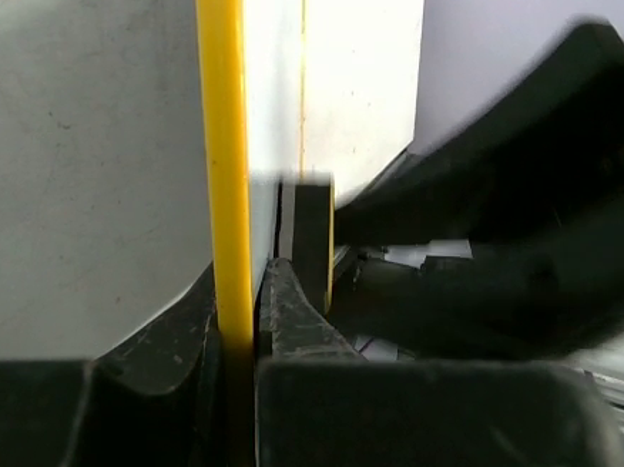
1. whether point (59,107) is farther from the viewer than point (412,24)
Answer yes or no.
No
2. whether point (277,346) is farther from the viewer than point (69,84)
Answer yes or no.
No
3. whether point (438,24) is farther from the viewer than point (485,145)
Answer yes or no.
Yes
